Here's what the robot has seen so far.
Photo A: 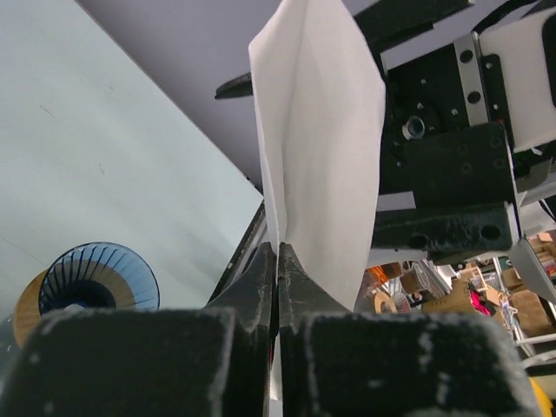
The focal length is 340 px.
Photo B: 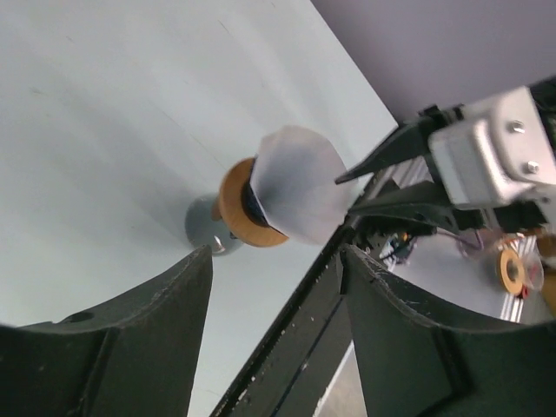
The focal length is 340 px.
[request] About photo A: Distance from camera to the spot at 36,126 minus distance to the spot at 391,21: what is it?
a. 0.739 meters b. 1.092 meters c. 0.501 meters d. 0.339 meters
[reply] d. 0.339 meters
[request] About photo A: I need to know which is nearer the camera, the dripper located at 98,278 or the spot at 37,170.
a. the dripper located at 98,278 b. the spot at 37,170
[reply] a. the dripper located at 98,278
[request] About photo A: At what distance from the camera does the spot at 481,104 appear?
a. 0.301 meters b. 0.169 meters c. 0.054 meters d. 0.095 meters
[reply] b. 0.169 meters
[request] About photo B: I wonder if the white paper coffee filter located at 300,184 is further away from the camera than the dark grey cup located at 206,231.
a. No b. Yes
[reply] a. No
